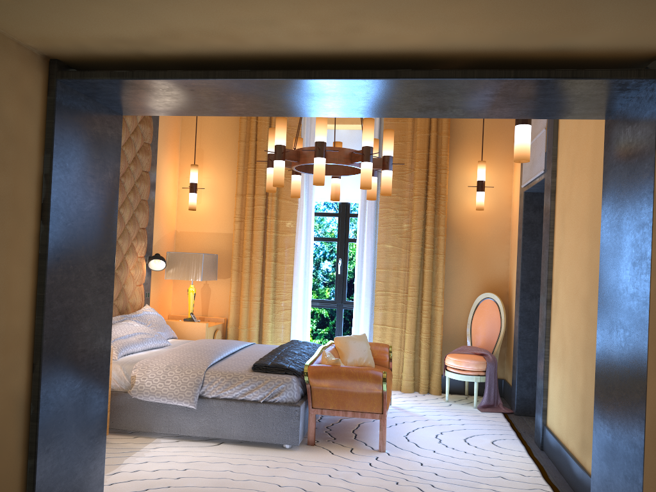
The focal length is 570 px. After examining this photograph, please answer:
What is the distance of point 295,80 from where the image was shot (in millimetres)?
2330

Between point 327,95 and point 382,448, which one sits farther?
point 382,448

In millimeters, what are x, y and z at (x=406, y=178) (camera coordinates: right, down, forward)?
(874, -886, 6328)

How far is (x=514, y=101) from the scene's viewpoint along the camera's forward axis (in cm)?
248

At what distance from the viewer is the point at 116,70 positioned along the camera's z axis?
243 cm

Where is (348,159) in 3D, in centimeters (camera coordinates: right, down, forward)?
(16, -77, 441)

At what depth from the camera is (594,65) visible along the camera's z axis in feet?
7.41

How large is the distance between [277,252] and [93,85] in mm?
4078

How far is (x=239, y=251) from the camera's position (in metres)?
6.57

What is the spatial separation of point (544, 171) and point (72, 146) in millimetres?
3615

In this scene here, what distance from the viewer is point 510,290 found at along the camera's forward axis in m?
6.21

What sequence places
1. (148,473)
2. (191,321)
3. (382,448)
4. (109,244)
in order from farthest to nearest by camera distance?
(191,321)
(382,448)
(148,473)
(109,244)

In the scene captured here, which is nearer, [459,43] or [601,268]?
[459,43]

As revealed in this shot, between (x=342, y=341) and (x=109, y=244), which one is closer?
(x=109, y=244)

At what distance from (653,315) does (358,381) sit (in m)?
2.39

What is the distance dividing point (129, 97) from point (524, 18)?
5.87 ft

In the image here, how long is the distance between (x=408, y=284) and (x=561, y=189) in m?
2.35

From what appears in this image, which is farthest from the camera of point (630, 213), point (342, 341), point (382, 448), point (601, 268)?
point (342, 341)

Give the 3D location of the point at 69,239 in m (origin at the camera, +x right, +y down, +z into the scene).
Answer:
(-1.19, -0.09, 2.61)

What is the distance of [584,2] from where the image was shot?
5.72ft

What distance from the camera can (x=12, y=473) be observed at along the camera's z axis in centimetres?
235

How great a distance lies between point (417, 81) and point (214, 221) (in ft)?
15.8

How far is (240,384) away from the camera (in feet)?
13.7
